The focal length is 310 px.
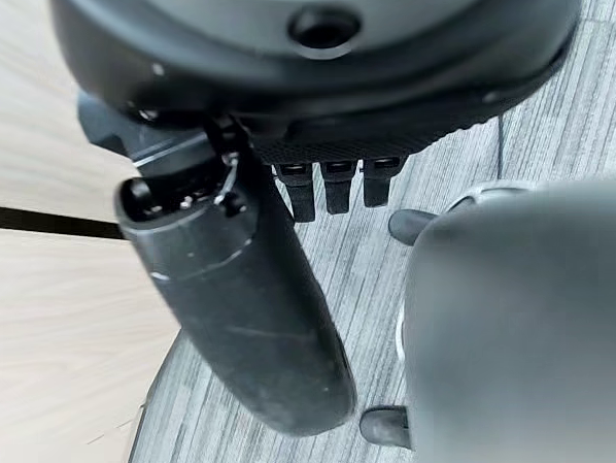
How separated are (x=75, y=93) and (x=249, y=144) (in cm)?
40.6

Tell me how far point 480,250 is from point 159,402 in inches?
31.18

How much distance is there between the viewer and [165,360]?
67.4cm

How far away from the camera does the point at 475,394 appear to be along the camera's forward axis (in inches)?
2.99

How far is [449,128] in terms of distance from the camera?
0.207 ft

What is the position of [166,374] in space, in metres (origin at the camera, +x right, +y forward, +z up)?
(-0.312, 0.672, -0.314)

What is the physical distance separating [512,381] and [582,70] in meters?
0.64

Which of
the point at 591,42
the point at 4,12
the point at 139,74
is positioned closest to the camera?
the point at 139,74

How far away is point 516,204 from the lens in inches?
3.70

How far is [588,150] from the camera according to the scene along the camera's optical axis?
18.90 inches

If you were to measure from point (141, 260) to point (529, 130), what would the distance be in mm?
607

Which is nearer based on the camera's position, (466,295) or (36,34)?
(466,295)

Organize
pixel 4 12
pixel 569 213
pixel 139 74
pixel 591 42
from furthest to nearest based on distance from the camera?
pixel 591 42
pixel 4 12
pixel 569 213
pixel 139 74

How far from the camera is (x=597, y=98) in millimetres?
486

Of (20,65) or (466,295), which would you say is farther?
(20,65)

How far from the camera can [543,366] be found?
0.07 metres

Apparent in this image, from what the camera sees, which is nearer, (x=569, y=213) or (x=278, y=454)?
(x=569, y=213)

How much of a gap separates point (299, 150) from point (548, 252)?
0.217 feet

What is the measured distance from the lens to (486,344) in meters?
0.08

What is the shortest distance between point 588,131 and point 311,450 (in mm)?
716

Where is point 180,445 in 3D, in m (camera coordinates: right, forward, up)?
(-0.277, 0.662, -0.466)

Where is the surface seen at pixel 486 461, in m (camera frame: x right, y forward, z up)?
(0.042, 0.074, -0.055)

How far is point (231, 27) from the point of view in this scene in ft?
0.15
